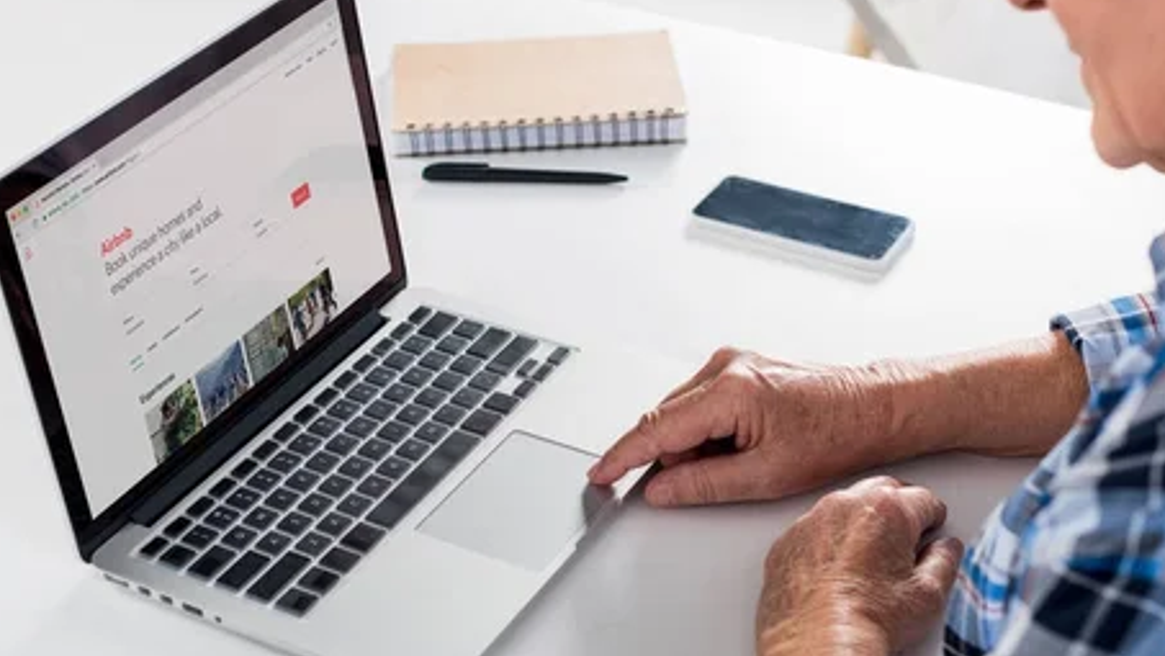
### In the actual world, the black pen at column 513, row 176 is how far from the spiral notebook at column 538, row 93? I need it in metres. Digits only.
0.08

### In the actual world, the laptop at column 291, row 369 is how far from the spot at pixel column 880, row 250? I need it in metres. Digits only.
0.39

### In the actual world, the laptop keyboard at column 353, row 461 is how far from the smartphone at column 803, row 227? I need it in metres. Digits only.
0.37

